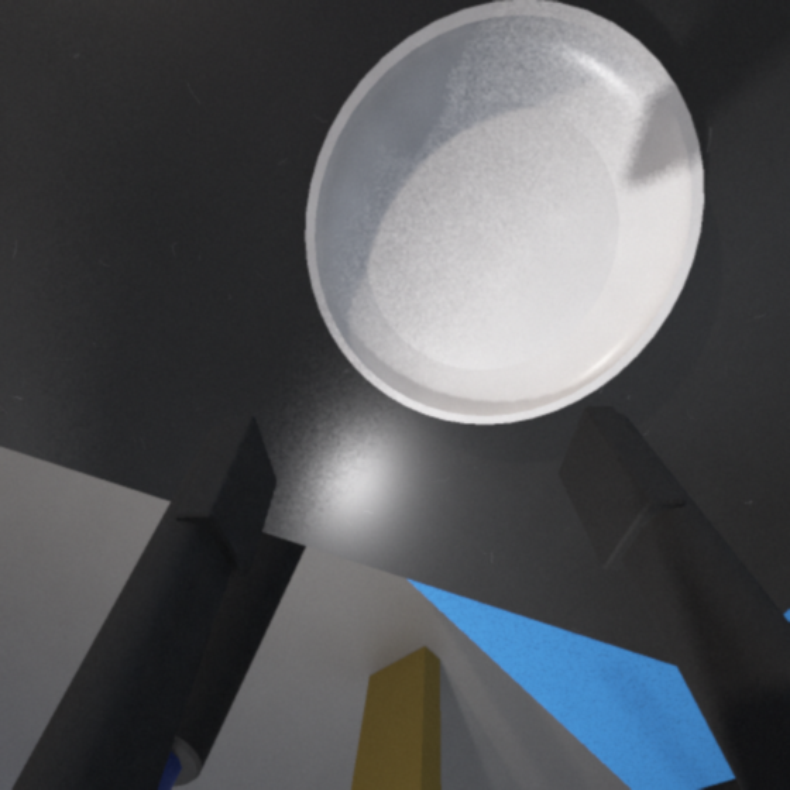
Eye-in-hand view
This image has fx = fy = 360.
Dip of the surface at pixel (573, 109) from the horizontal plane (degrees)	21°
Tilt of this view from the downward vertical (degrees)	20°
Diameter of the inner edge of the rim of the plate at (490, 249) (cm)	16.6 cm
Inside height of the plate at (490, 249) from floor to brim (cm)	1.5 cm
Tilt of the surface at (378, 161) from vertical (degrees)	68°
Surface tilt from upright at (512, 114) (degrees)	90°
